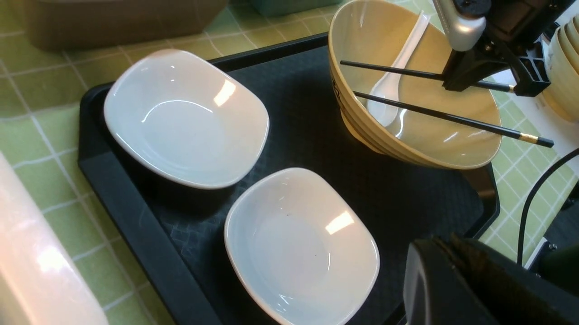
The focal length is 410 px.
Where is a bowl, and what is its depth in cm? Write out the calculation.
Pixel: (187, 118)
Edges: (120, 78), (253, 164)
Apparent size = sqrt((253 - 120)**2 + (164 - 78)**2) = 158 px
Actual size ~ 12.6 cm
Depth = focal length * actual size / apparent size = 410 * 12.6 / 158 = 32.7 cm
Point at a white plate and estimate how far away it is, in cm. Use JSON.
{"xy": [300, 245], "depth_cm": 35.1}
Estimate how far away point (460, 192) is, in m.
0.496
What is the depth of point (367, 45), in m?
0.479
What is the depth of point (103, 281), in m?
0.277
